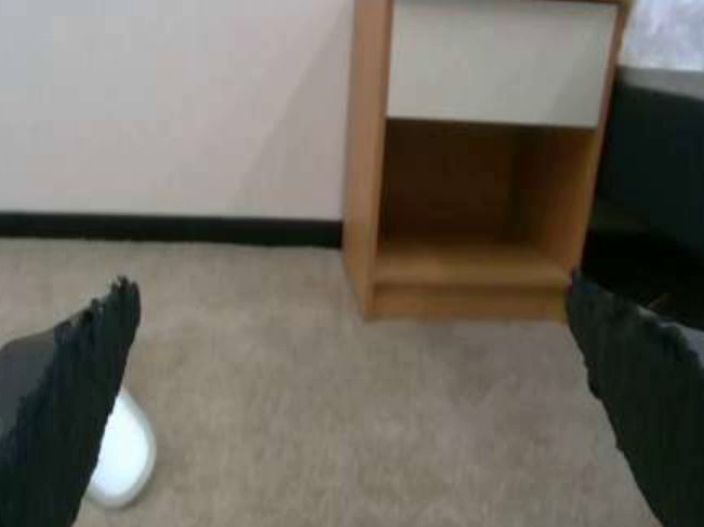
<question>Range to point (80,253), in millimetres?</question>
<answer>about 1092 millimetres</answer>
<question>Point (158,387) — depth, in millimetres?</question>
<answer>about 737 millimetres</answer>
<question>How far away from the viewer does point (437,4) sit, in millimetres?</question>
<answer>about 833 millimetres</answer>
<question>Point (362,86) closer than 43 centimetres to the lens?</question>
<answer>nope</answer>
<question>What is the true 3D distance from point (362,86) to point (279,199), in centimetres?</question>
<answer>about 31.3 centimetres</answer>
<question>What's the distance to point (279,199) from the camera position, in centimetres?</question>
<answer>about 120.4 centimetres</answer>
